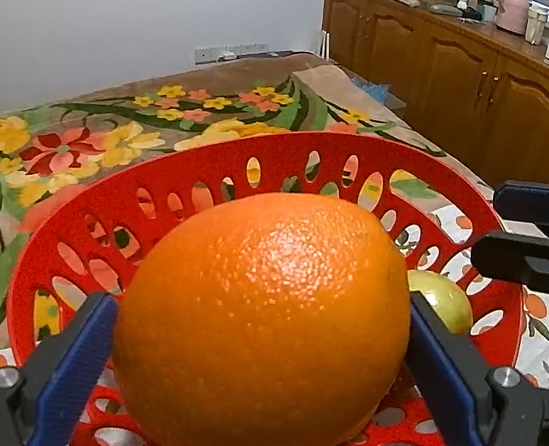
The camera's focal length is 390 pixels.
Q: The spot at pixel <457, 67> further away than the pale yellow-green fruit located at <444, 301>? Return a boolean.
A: true
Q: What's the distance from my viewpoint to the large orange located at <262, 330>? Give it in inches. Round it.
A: I'd estimate 3in.
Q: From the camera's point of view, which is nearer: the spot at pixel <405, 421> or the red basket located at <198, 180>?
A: Going with the spot at pixel <405, 421>.
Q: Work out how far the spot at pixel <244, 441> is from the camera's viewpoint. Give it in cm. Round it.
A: It's roughly 8cm from the lens.
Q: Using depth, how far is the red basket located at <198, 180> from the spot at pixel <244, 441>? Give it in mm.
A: I get 203mm.
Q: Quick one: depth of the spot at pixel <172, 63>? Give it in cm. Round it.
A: The depth is 185cm.
